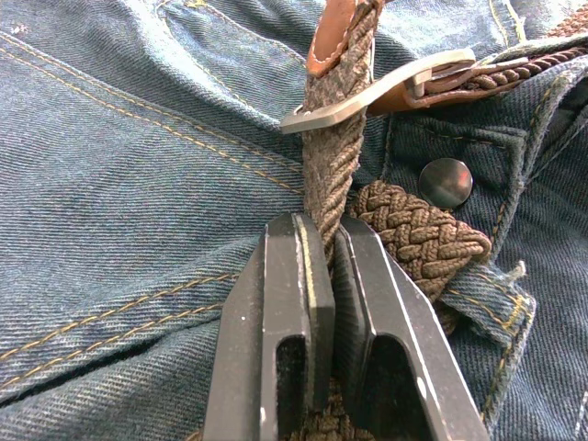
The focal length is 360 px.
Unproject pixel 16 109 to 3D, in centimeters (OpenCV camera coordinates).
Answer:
(-9.3, -3.7, 12.1)

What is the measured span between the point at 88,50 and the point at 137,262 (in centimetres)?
9.4

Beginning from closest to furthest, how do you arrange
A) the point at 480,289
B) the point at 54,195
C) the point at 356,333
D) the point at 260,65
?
the point at 356,333, the point at 480,289, the point at 54,195, the point at 260,65

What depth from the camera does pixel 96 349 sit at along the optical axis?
0.08 meters

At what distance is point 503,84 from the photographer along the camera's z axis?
90mm

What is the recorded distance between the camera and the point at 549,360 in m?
0.09

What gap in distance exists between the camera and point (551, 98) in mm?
87

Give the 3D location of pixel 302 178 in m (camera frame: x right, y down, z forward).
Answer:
(0.003, -0.012, 0.111)

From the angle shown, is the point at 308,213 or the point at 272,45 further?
the point at 272,45

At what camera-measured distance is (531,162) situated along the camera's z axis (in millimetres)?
94

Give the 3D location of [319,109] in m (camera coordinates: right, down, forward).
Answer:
(0.006, -0.025, 0.084)

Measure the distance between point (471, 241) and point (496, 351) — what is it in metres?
0.03

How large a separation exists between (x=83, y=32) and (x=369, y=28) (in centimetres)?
12.2

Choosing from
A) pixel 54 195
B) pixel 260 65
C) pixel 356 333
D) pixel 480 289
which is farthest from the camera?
pixel 260 65

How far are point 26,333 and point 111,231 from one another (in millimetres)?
31

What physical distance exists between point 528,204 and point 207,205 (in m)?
0.10

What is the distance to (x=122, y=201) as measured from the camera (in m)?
0.10

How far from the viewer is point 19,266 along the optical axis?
9.1 centimetres

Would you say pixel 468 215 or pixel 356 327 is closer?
pixel 356 327

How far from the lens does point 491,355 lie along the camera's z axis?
3.22 inches

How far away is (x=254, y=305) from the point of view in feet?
0.21

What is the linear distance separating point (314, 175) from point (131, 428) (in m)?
0.07
